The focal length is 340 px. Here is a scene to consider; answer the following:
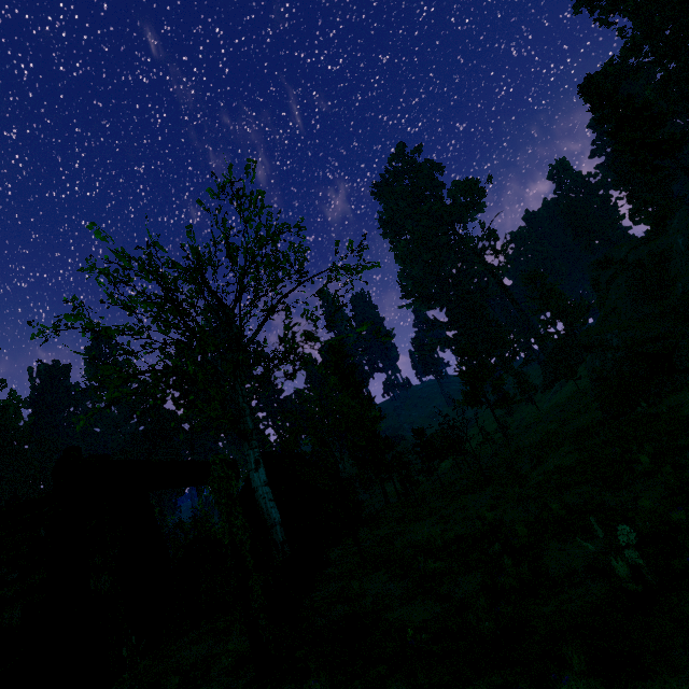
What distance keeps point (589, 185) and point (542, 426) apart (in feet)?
243

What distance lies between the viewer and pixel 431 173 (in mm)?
74562

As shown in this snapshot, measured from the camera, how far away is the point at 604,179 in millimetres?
75438

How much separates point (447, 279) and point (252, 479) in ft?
207

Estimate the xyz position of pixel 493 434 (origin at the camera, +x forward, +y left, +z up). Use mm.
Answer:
(57625, -24941, -15037)

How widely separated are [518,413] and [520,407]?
4.56m

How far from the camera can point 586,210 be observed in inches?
2685

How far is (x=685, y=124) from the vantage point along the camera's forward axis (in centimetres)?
7088

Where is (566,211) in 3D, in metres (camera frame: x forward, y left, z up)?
(72.12, -46.54, 27.84)

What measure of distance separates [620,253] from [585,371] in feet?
63.1

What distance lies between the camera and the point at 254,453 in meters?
13.5

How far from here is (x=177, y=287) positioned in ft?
49.8

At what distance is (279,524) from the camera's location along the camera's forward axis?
1251cm

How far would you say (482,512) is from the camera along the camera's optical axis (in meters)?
11.4

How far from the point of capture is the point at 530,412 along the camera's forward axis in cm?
5466

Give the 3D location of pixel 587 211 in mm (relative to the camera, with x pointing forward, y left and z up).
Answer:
(68062, -47963, 26268)
